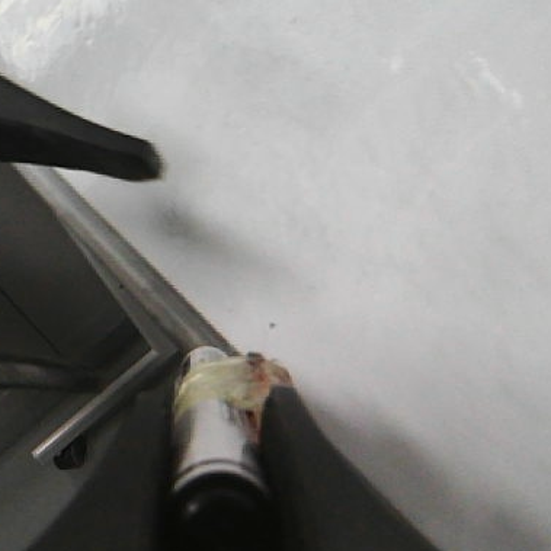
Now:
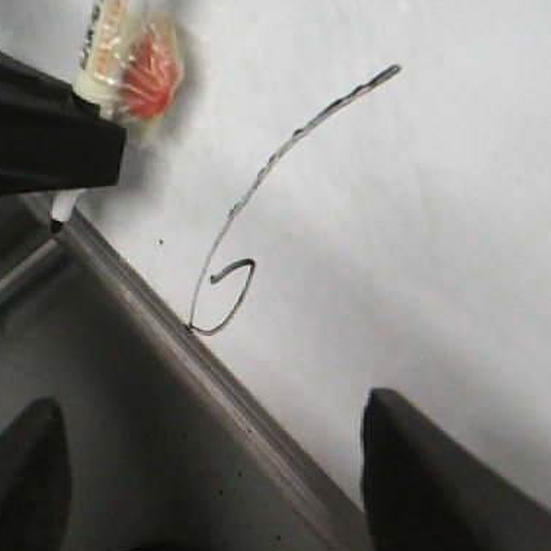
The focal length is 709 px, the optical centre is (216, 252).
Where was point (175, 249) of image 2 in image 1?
[286, 332]
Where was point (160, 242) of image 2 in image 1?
[271, 325]
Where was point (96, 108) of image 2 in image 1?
moved
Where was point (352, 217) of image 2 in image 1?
[482, 283]
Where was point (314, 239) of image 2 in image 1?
[441, 309]
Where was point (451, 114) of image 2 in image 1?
out of view
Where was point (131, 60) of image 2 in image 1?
moved
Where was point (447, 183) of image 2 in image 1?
out of view
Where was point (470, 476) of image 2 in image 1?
on the gripper
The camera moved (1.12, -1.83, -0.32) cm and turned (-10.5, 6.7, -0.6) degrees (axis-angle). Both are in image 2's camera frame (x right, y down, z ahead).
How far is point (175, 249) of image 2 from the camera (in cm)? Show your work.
Same point in image 1: (286, 332)
Lens distortion: small
Without the rotation = (286, 332) rotated by (10.5, -6.7, 0.6) degrees = (202, 202)
Disparity in y = 202 - 249 = -47 px
Pixels from centre = 202 - 252 = -50 px
Depth = (focal length * move down - pixels from centre * move ahead) / disparity = (709 * (-1.83) - (-50) * (-0.32)) / (-47) = (-1297.47 - 16) / (-47) = -1313.47 / (-47) = 27.9 cm
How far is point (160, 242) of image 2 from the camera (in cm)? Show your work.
Same point in image 1: (271, 325)
Lens distortion: small
Without the rotation = (271, 325) rotated by (10.5, -6.7, 0.6) degrees = (188, 195)
Disparity in y = 195 - 242 = -47 px
Pixels from centre = 195 - 252 = -57 px
Depth = (focal length * move down - pixels from centre * move ahead) / disparity = (709 * (-1.83) - (-57) * (-0.32)) / (-47) = (-1297.47 - 18.24) / (-47) = -1315.71 / (-47) = 28.0 cm
